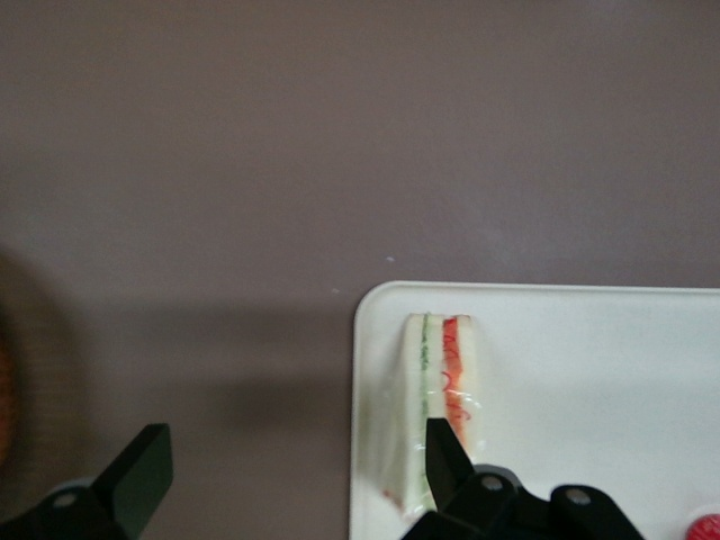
The sandwich @ (444, 377) lies at roughly thirty-one centimetres from the camera.
The camera's distance to the point at (42, 307) comes out to thirty-five centimetres.
The point at (621, 84) appears at a camera distance of thirty-five centimetres.
The point at (29, 492) has a depth from the camera of thirty-five centimetres.
The sandwich @ (444, 377) and the point at (132, 190) are twenty-nine centimetres apart.
The camera sees the point at (650, 357) at a depth of thirty-four centimetres.
